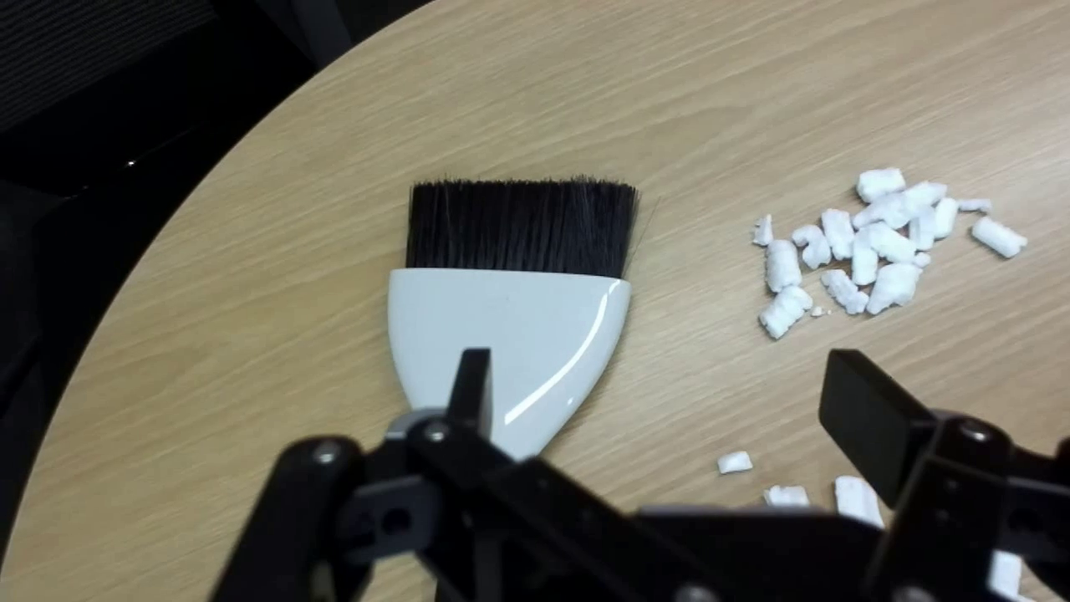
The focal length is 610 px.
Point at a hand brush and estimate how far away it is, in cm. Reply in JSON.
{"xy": [511, 287], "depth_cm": 35.0}
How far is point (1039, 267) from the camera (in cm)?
32.7
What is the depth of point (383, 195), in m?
0.418
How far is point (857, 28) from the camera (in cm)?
37.7
